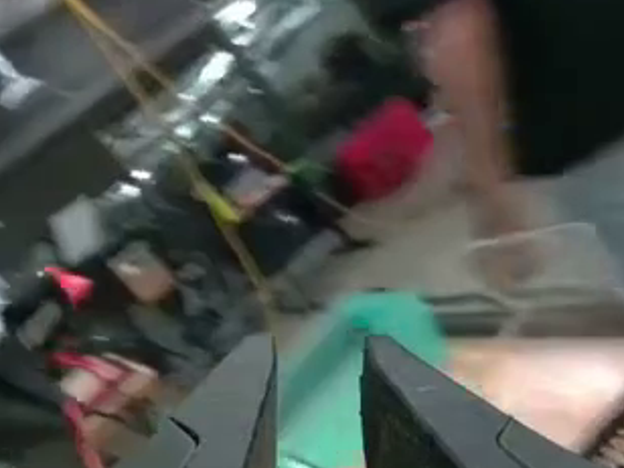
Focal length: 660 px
- What's the depth of the point at column 25, row 33 in this frame (meters)? Round it.
- 4.3 meters
- Find the distance between the point at column 268, row 120 and the camera. I need it in meters. Round it.
- 5.0 meters
- Where along the depth axis is the point at column 7, row 219, counting from the camera (meters)? Round it.
- 4.2 meters
